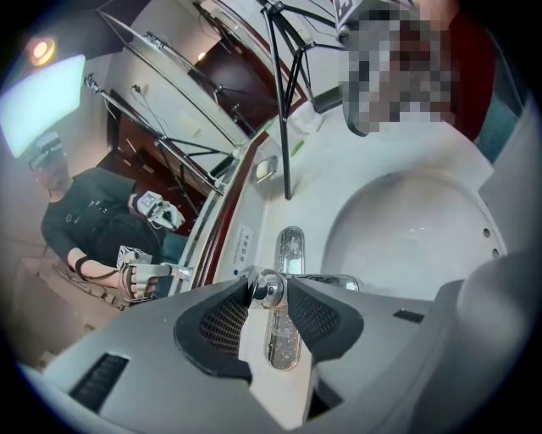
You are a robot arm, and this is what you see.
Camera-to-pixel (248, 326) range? 207 mm
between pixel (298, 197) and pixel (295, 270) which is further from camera pixel (298, 197)
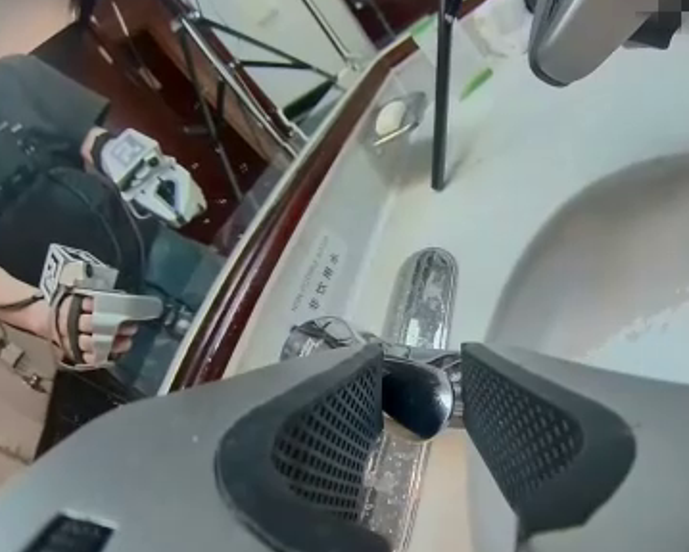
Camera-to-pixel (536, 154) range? 248 mm
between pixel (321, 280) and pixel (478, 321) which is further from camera pixel (321, 280)
